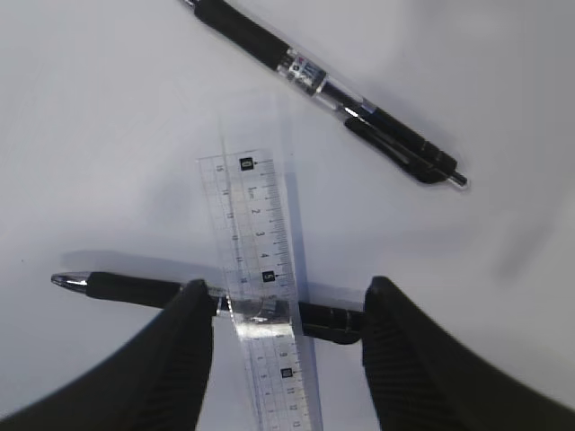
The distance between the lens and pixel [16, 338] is 20.2 centimeters.
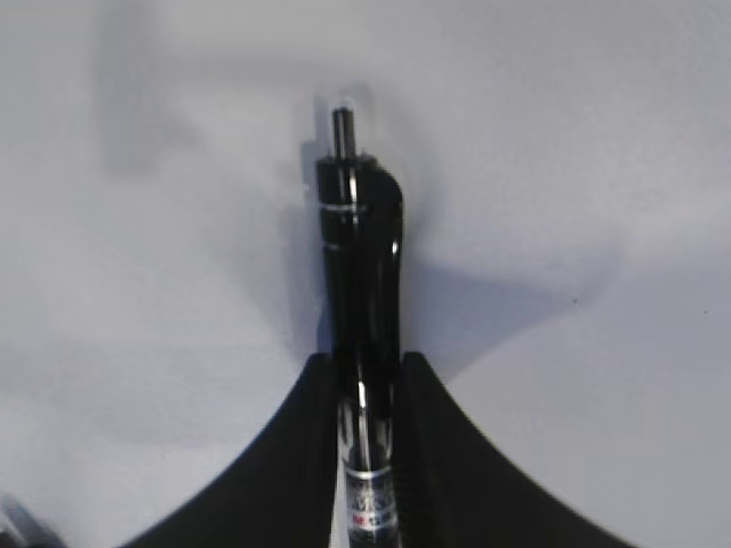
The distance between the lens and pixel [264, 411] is 12.7 centimeters.
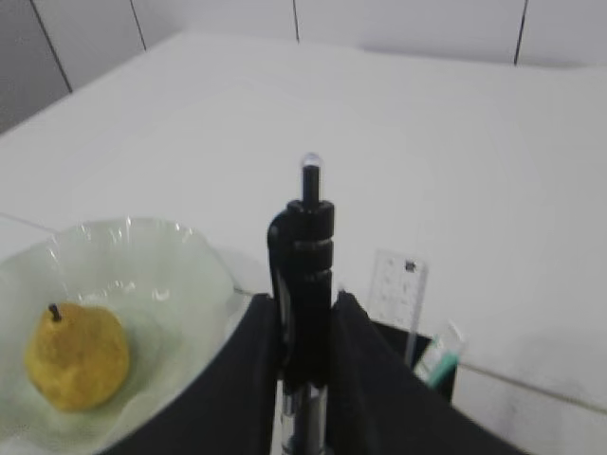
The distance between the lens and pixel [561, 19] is 72.4 centimeters.
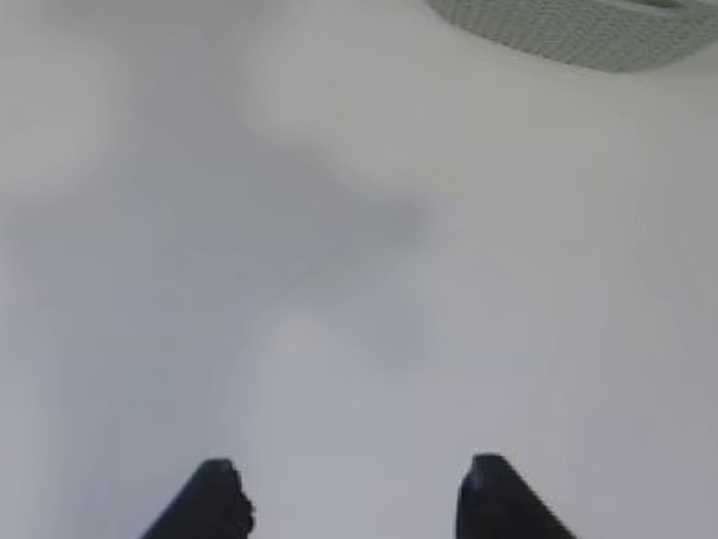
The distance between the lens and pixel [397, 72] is 40.3 centimeters.
